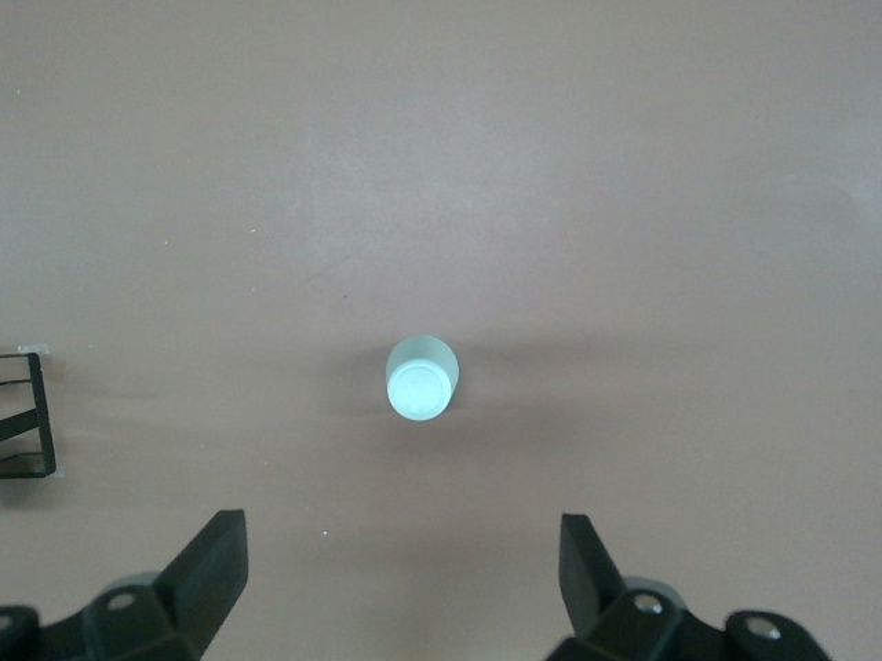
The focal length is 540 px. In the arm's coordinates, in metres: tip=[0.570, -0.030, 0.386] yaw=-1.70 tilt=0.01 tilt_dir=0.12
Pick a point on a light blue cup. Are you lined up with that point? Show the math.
Light blue cup: at (421, 365)
Spot straight below the gripper: (429, 364)
Gap right in the image ≈ -0.007 m
Gap up in the image ≈ -0.001 m
Image right, in the arm's axes = (cos(yaw), sin(yaw)) = (cos(-1.70), sin(-1.70)) = (-0.129, -0.992)
Image up, in the arm's axes = (-sin(yaw), cos(yaw)) = (0.992, -0.129)
Move = gap right × image right + gap up × image up = -0.007 × (-0.129, -0.992) + (-0.001) × (0.992, -0.129) = (0.000, 0.007) m
Goal = tip + move = (0.570, -0.030) + (0.000, 0.007) = (0.570, -0.023) m
Distance to move = √(0.000² + 0.007²) = 0.007 m
Lined up (within 0.02 m)? 0.007 < 0.02, so yes
